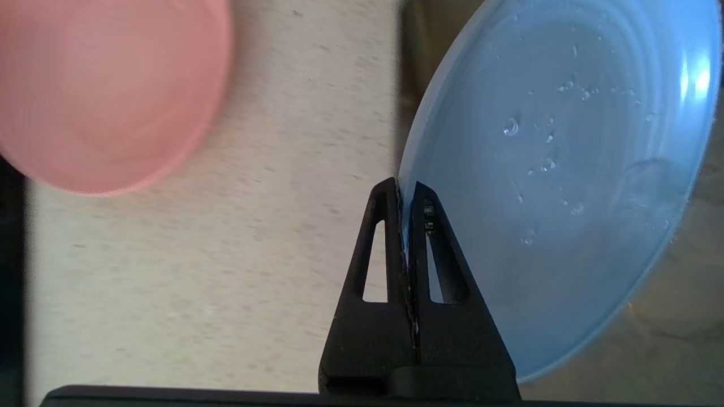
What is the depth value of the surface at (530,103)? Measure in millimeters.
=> About 165 mm.
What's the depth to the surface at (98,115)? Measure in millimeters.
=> About 280 mm.
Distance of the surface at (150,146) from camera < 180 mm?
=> No.
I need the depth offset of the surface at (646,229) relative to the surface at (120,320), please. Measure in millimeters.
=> About -86 mm.
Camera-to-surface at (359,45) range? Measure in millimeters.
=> About 253 mm.
